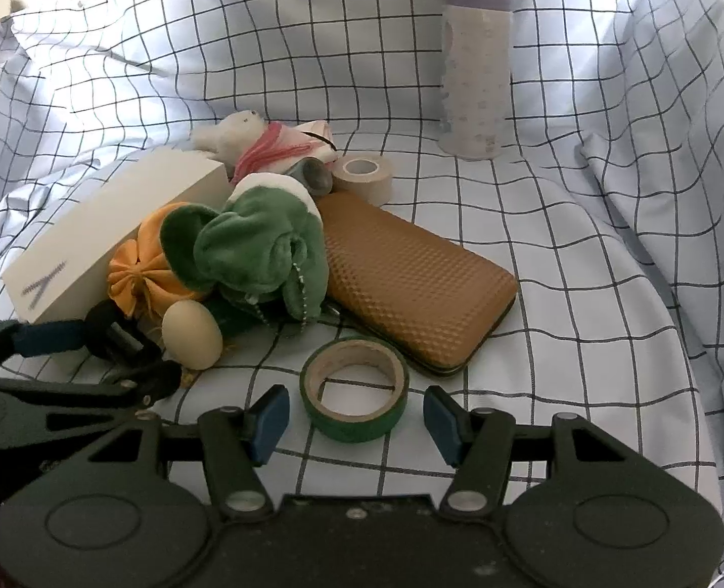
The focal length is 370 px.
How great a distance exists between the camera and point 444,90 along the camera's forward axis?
29.9cm

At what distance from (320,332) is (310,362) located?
0.03 meters

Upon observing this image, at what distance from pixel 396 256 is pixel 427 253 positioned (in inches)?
0.70

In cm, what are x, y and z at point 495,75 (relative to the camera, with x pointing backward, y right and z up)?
(-26.5, 11.2, 18.4)

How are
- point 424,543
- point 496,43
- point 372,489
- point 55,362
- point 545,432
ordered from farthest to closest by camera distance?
point 496,43
point 55,362
point 372,489
point 545,432
point 424,543

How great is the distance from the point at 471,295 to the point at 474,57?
208mm

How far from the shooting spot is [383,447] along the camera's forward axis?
0.506 ft

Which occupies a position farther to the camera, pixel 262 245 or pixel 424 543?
pixel 262 245

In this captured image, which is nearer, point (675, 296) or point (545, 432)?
point (545, 432)

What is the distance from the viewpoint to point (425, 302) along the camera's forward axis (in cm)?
18.8

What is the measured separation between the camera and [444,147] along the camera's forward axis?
332 millimetres

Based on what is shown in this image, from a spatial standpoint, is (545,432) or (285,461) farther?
(285,461)

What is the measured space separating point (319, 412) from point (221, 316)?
0.08 m

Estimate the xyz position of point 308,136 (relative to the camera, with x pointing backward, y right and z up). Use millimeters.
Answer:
(-268, -40, 119)

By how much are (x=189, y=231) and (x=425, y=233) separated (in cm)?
13.4

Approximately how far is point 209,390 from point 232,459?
12.0 cm

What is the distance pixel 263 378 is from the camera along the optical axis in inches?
7.03

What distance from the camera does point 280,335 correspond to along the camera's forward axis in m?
0.20

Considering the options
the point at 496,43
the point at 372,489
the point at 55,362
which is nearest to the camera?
the point at 372,489

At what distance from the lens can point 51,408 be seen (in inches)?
3.47

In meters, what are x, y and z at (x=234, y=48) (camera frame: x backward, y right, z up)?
(-0.335, -0.139, 0.271)

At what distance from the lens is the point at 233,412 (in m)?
0.09

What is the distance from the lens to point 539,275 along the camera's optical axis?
0.22 m
